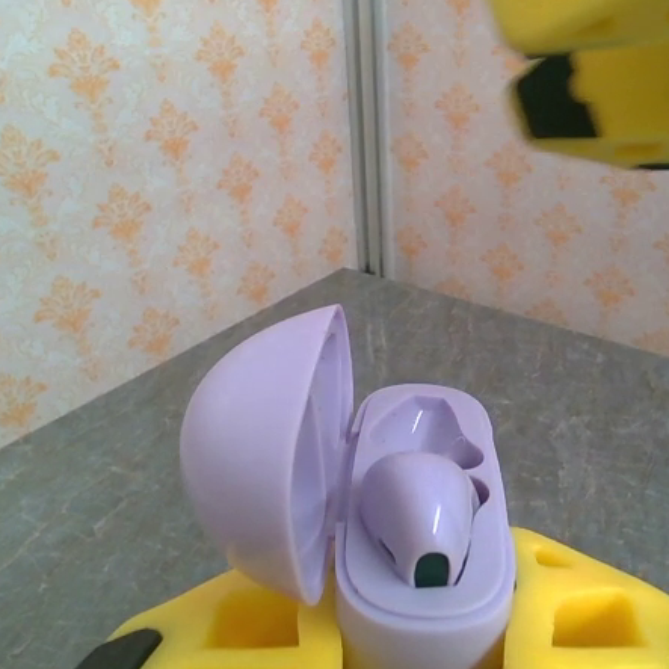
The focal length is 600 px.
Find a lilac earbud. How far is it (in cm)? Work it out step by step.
Location: (419, 497)
Endpoints: (400, 576), (430, 453)
Apparent size = √((430 − 400)² + (576 − 453)²) = 127 px
True size ≈ 1.4 cm
Depth = focal length × true size ÷ apparent size = 600 × 1.4 ÷ 127 = 6.6 cm
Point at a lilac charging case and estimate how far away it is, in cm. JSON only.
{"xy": [278, 452], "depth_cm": 5.9}
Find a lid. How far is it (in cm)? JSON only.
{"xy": [268, 414], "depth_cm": 6.2}
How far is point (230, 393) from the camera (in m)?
0.064
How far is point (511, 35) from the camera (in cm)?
8.4
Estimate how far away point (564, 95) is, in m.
0.128
